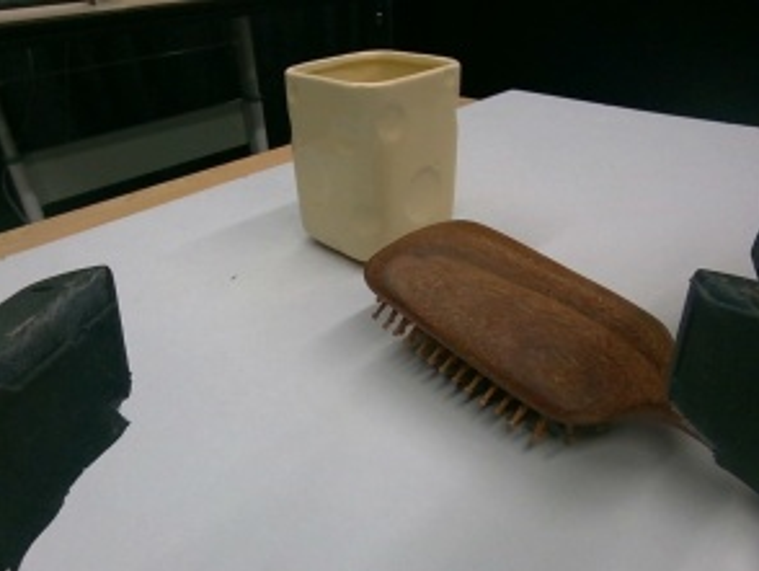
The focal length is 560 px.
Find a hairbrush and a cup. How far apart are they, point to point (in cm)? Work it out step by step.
Hairbrush: at (551, 350), depth ≈ 21.0 cm
Cup: at (373, 99), depth ≈ 28.5 cm
Difference in the image plane ≈ 13.9 cm
Depth difference = 28.5 − 21.0 = 7.5 cm
Distance = √(difference in the image plane² + depth difference²) = √(13.9² + 7.5²) = 15.8 cm
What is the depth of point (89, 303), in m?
0.079
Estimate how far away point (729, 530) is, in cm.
18.9
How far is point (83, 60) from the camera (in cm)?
158.7
